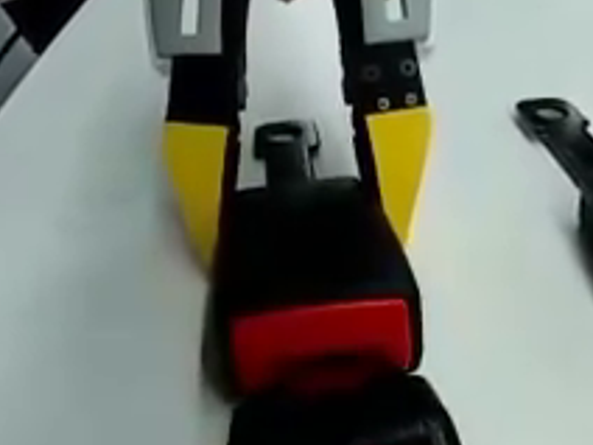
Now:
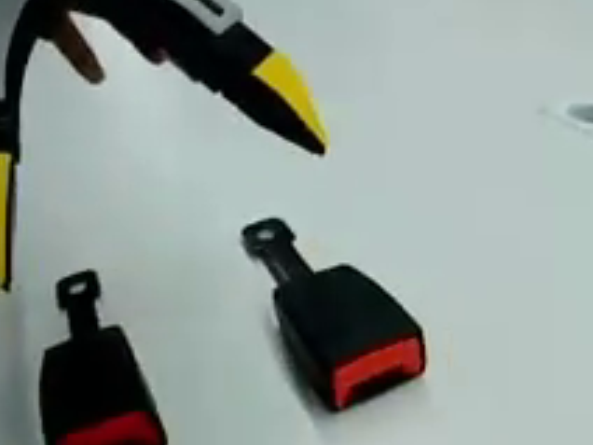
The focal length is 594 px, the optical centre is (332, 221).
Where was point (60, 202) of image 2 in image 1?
[263, 50]
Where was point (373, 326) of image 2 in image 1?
out of view
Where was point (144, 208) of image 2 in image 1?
hidden
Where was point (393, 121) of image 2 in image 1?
out of view
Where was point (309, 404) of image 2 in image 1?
out of view
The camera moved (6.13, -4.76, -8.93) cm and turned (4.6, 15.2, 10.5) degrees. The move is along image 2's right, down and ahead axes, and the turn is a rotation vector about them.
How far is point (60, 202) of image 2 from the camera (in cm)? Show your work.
In image 1: (263, 50)
Lens distortion: too large to triangulate
Estimated depth ≈ 44.0 cm
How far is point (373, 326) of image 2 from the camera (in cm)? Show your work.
In image 1: out of view, so can't triangulate
Estimated depth ≈ 25.8 cm
